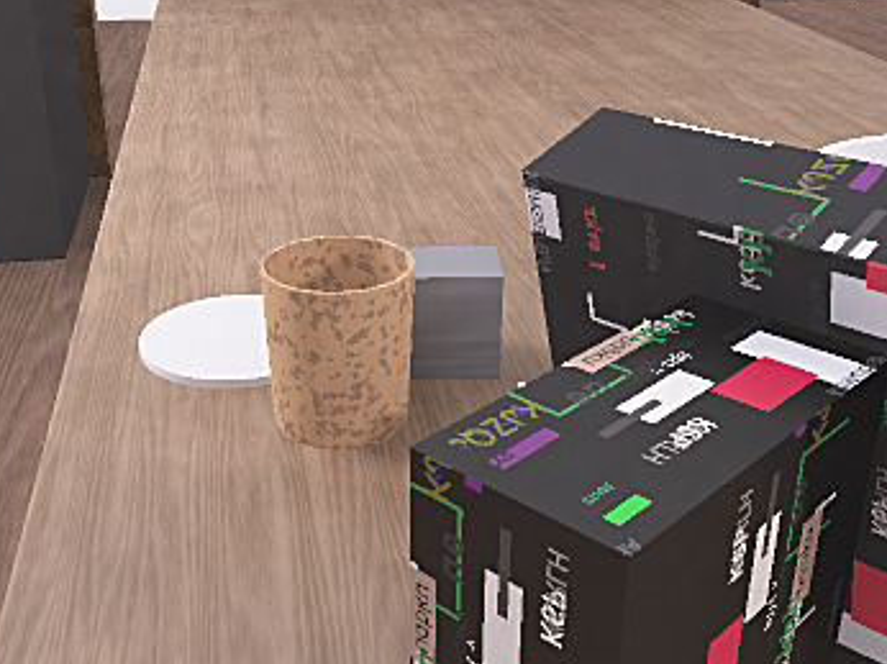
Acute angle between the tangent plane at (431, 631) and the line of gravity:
0 deg
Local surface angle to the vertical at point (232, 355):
90 deg
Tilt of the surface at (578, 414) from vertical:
90 deg
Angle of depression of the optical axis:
26 deg
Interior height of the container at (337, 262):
0.059 m
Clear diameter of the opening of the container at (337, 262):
0.053 m
